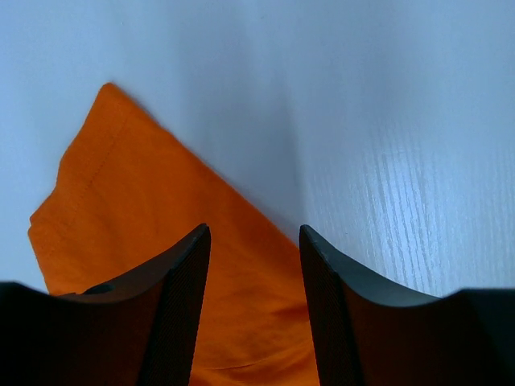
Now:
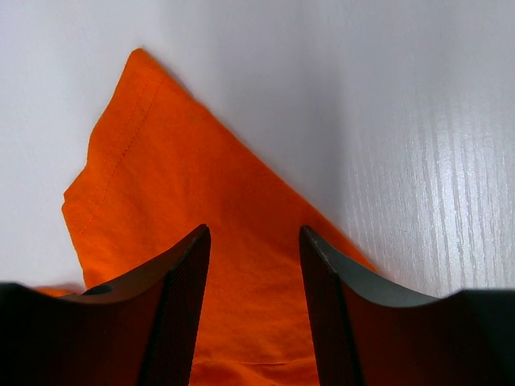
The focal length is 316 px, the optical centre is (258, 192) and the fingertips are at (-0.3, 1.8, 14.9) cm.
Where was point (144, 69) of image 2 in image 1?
[114, 101]
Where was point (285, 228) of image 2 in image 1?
[247, 240]
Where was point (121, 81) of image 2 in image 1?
[91, 111]
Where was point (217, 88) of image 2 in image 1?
[181, 117]
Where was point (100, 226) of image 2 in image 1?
[69, 247]
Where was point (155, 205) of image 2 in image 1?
[124, 224]
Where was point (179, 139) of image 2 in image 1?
[147, 162]
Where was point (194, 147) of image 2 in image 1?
[161, 169]
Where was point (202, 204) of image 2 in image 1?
[169, 222]
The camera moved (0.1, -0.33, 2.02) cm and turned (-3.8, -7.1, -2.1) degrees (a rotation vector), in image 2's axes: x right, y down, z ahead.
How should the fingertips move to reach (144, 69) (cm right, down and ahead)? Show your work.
In image 1: (114, 101)
Lens distortion: small
With the camera's turn undone = (114, 101) rotated by (3.8, 7.1, 2.1) degrees = (160, 78)
Disparity in x = 160 - 144 = 16 px
Pixels from centre = 160 - 258 = -98 px
Depth = (focal length * move right - pixels from centre * move ahead) / disparity = (316 * 0.1 - (-98) * 2.02) / 16 = (31.6 - (-197.96)) / 16 = 229.56 / 16 = 14.3 cm
Right of the camera = (x - centre x) * depth / focal length = (144 - 258) * 14.3 / 316 = -5.2 cm
Down from the camera = (y - centre y) * depth / focal length = (69 - 192) * 14.3 / 316 = -5.6 cm
From the fingertips = (right, down, depth) - fingertips = (-5.2, -5.6, 14.3) - (-0.3, 1.8, 14.9) = (-4.9, -7.4, -0.6) cm
Between the fingers? no
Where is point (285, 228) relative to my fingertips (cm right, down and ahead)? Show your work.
In image 1: (247, 240)
Lens distortion: small
With the camera's turn undone = (247, 240) rotated by (3.8, 7.1, 2.1) degrees = (285, 219)
Disparity in y = 219 - 228 = -9 px, too small to triangulate
Depth by eye ≈ 15.0 cm
Right of the camera = (x - centre x) * depth / focal length = (285 - 258) * 15.0 / 316 = 1.3 cm
Down from the camera = (y - centre y) * depth / focal length = (228 - 192) * 15.0 / 316 = 1.7 cm
From the fingertips = (right, down, depth) - fingertips = (1.3, 1.7, 15.0) - (-0.3, 1.8, 14.9) = (1.6, -0.1, 0.1) cm
Between the fingers? yes
